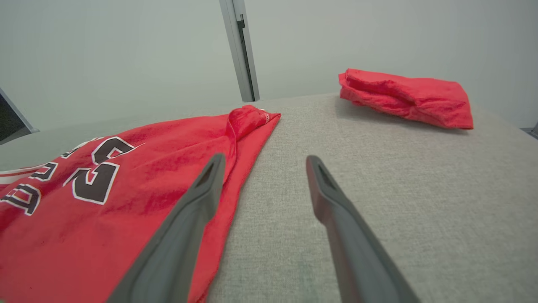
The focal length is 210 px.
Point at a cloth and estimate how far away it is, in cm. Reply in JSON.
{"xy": [428, 100], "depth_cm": 23.7}
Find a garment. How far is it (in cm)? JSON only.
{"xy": [86, 206], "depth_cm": 19.5}
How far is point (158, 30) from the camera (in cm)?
59.4
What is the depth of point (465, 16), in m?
0.50
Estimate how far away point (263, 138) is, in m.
0.27
